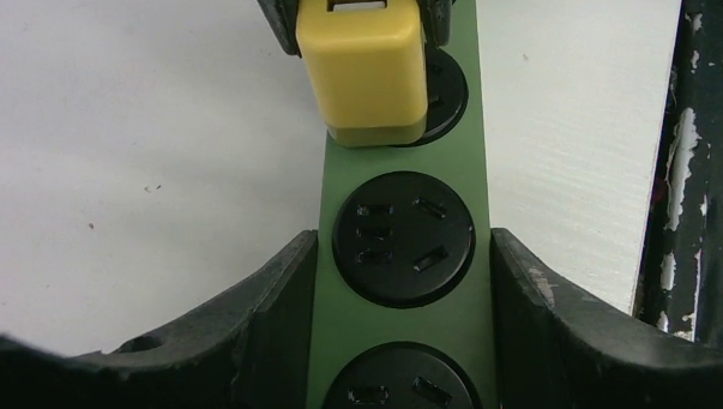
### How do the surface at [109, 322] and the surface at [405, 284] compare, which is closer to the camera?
The surface at [405, 284].

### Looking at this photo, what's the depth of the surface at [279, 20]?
0.106m.

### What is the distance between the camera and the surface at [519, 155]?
0.172m.

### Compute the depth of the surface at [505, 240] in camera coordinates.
0.130m.

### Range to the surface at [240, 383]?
0.075m.

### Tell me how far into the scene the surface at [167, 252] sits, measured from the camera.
0.175m.

